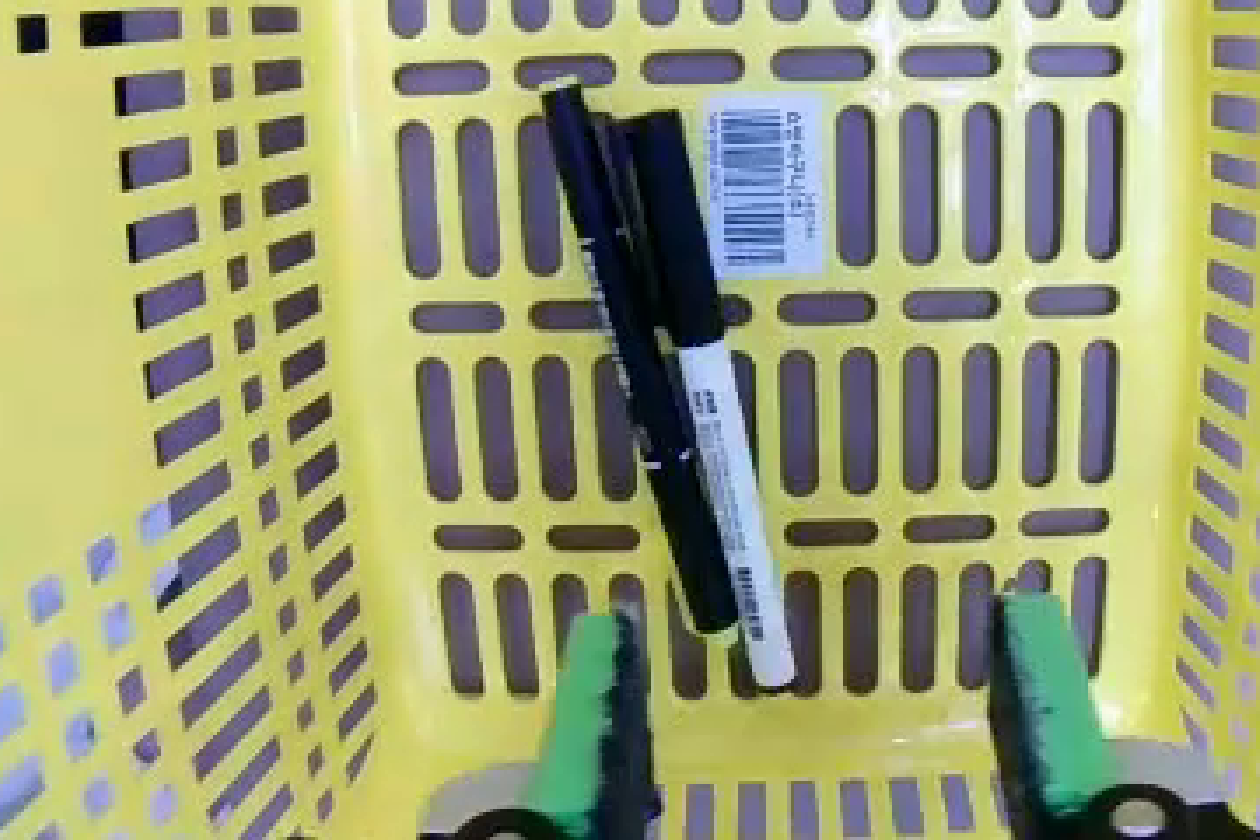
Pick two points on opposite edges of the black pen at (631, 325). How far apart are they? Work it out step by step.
Real size ≈ 12.6 cm
Edges: (560, 84), (720, 628)
Apparent size = sqrt((720 - 560)^2 + (628 - 84)^2) = 567 px
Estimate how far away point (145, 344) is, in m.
0.20
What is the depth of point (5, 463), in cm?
15.8
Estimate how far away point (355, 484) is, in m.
0.28
